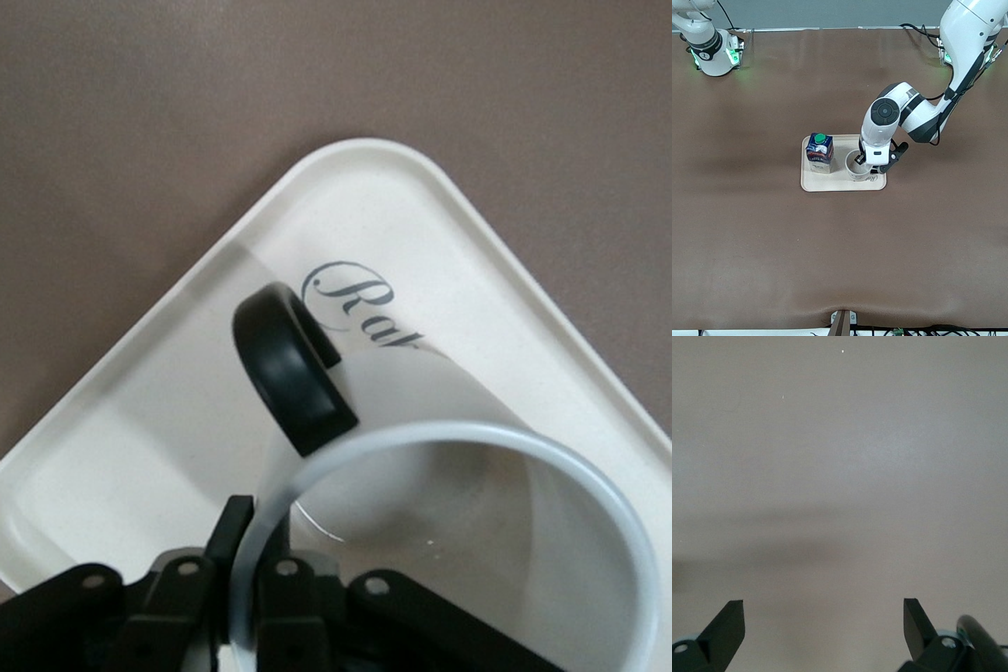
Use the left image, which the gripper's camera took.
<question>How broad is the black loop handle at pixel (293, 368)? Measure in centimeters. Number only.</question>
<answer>1.6</answer>
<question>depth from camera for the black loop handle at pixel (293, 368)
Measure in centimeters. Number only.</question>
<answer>11.7</answer>
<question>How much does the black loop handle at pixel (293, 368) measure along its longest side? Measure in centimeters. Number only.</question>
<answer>3.8</answer>
